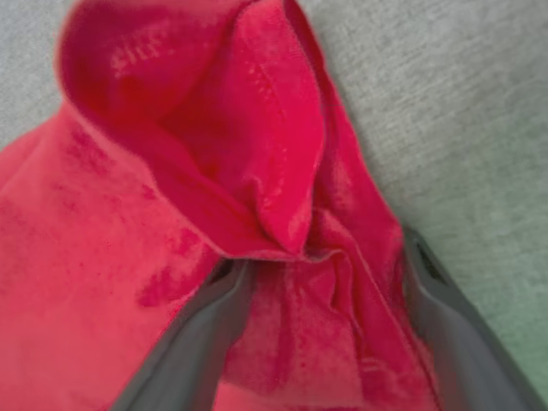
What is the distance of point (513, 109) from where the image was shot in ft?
0.238

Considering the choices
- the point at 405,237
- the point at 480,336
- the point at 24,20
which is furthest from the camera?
the point at 24,20

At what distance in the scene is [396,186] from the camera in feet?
0.282

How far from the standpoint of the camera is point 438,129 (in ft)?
0.263

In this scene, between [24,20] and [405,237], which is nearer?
[405,237]

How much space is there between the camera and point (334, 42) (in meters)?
0.090

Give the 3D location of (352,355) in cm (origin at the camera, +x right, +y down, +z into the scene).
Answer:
(2.1, 4.0, 8.7)

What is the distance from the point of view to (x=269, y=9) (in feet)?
0.275

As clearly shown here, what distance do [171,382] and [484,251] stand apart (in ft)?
0.246

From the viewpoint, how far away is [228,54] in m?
0.093

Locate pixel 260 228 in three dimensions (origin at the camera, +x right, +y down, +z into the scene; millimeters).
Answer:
(-4, 6, 94)

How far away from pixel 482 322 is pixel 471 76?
0.056m

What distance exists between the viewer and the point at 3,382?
0.146 m

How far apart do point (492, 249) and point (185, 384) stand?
0.075m

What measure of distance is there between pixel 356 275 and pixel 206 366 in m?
0.042

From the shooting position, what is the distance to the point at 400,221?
0.087 m

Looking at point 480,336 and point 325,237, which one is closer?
point 480,336

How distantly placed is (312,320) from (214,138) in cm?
5.6

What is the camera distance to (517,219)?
0.243 feet

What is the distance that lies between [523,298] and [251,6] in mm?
99

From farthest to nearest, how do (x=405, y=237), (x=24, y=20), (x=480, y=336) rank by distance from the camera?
(x=24, y=20) → (x=405, y=237) → (x=480, y=336)

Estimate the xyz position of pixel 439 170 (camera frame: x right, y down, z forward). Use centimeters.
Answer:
(4.1, -0.9, 8.1)

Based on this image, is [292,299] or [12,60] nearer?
[292,299]
